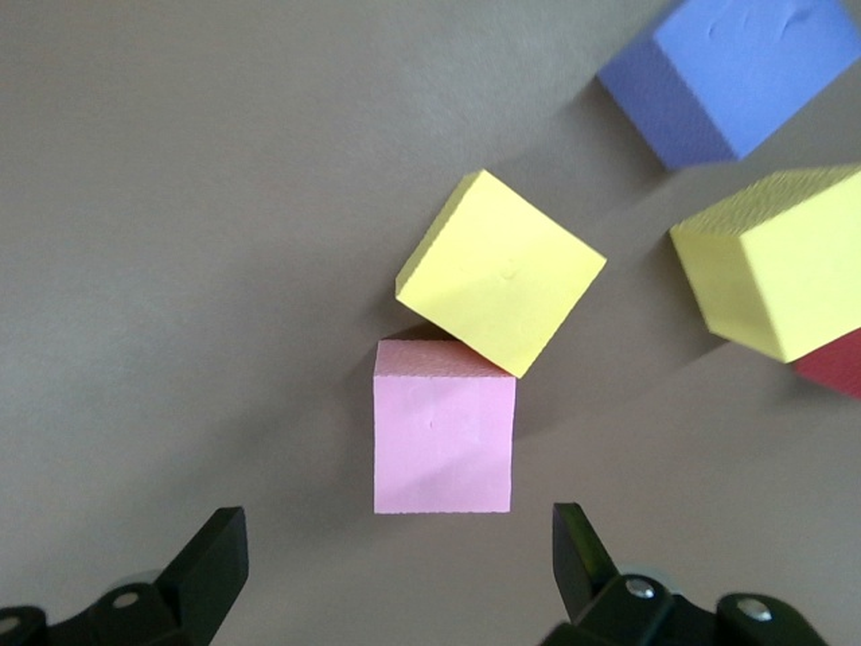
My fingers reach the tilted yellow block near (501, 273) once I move 4cm to the right, 7cm up and 5cm forward.
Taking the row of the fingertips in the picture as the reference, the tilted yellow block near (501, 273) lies above it.
